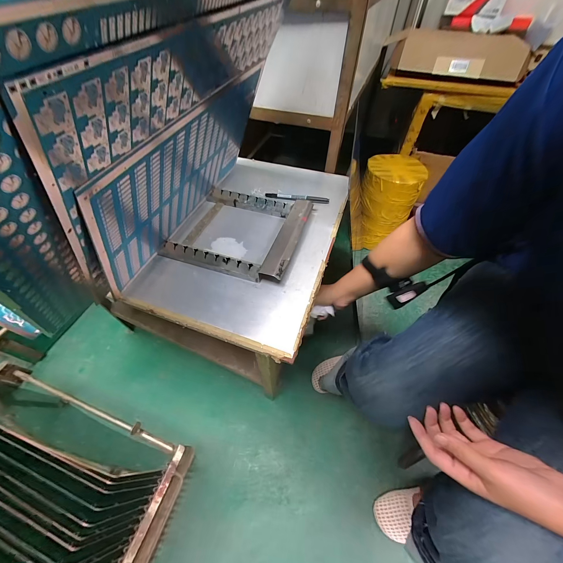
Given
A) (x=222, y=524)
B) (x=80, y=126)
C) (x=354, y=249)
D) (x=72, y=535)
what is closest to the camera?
(x=80, y=126)

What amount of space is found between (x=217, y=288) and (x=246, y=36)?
317 mm

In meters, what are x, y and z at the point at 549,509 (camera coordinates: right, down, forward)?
(0.250, 0.213, 0.223)

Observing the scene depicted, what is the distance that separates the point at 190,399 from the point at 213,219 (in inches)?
21.70

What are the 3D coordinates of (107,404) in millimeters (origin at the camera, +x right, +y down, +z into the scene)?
(-528, 375, 726)

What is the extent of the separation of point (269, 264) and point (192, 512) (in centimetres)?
66.2

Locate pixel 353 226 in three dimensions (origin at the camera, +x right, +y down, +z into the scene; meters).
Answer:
(0.316, -0.242, 1.053)

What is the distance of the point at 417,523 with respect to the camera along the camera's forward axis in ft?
1.350

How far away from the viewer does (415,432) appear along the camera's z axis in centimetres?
31.7

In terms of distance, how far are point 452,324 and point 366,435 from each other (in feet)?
1.559

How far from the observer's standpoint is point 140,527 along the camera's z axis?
426mm

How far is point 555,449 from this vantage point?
11.03 inches

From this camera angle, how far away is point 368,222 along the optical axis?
1.007 meters

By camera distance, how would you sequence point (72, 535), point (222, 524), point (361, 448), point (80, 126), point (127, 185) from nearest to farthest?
point (80, 126) → point (127, 185) → point (72, 535) → point (222, 524) → point (361, 448)

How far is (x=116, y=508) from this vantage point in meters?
0.358

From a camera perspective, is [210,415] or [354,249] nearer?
[210,415]

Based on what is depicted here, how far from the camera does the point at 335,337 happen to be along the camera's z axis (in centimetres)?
81.1

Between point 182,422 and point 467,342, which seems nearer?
point 467,342

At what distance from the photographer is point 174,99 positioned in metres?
0.216

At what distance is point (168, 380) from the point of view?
2.454 ft

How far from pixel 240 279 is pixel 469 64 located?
40.22 inches

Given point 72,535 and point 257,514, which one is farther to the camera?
point 257,514

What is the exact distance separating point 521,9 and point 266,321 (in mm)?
1422
